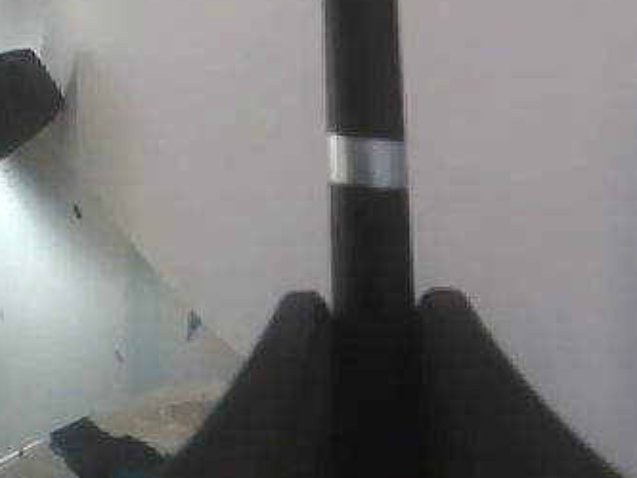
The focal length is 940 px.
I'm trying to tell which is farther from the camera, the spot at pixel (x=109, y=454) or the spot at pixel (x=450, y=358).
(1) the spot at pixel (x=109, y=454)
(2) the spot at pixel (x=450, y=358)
(1) the spot at pixel (x=109, y=454)
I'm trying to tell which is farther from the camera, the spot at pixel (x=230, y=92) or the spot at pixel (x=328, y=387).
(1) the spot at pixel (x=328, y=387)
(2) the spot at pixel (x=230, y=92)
(2) the spot at pixel (x=230, y=92)
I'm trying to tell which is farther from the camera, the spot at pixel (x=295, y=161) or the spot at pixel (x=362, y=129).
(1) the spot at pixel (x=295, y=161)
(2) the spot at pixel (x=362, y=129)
(1) the spot at pixel (x=295, y=161)
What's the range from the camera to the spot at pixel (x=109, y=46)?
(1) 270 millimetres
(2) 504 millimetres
(1) 270 millimetres
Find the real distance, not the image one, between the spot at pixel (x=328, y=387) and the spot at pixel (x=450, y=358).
13 millimetres
